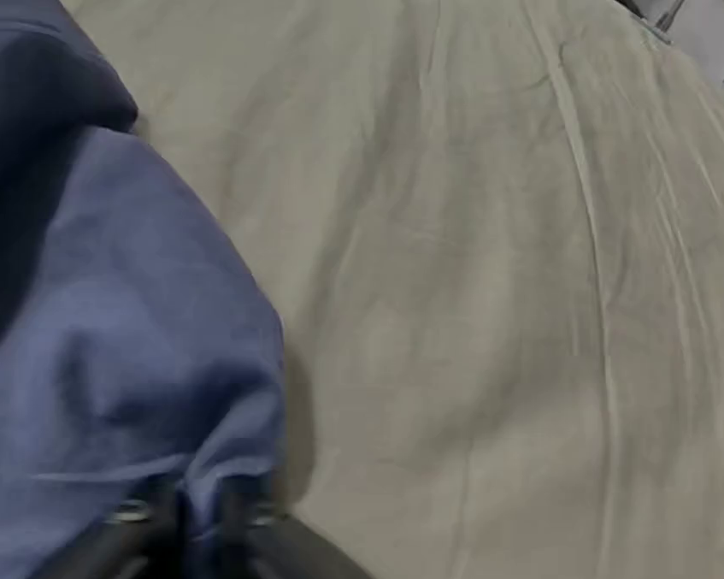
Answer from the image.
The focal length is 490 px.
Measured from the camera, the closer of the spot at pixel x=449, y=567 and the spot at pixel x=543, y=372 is the spot at pixel x=449, y=567.
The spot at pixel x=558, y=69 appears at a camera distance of 31.1 cm.
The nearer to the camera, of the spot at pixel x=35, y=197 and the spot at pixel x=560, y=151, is the spot at pixel x=35, y=197.
